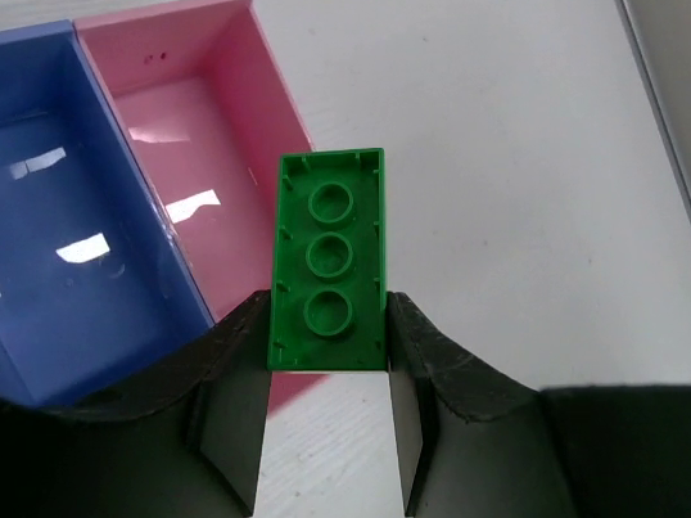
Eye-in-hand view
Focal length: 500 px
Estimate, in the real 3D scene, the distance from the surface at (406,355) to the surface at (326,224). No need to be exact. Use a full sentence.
The Euclidean distance from the surface at (406,355) to the surface at (326,224) measures 5cm.

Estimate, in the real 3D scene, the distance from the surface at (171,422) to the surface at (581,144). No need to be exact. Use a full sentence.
The Euclidean distance from the surface at (171,422) to the surface at (581,144) measures 46cm.

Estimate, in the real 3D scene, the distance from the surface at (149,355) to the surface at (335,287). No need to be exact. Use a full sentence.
The Euclidean distance from the surface at (149,355) to the surface at (335,287) measures 15cm.

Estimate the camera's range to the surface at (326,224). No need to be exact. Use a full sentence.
The distance between the lens and the surface at (326,224) is 14cm.

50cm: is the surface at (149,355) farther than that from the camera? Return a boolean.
False

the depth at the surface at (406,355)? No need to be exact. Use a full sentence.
The estimated depth of the surface at (406,355) from the camera is 10cm.

